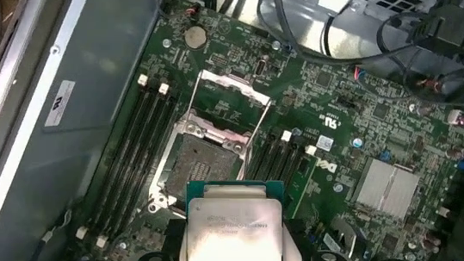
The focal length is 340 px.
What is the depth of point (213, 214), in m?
0.156
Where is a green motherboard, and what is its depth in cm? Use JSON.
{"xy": [364, 162], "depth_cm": 30.7}
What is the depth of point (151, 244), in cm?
31.3
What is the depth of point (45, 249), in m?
0.279
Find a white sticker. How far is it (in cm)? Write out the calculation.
Position in the image: (65, 90)
Opposite edges: (50, 126), (68, 81)
Span in the image = sqrt((68 - 50)^2 + (126 - 81)^2) = 48 px
True span: about 3.0 cm
Distance from the camera = focal length * true span / span in the image = 340 * 3.0 / 48 = 21.2 cm
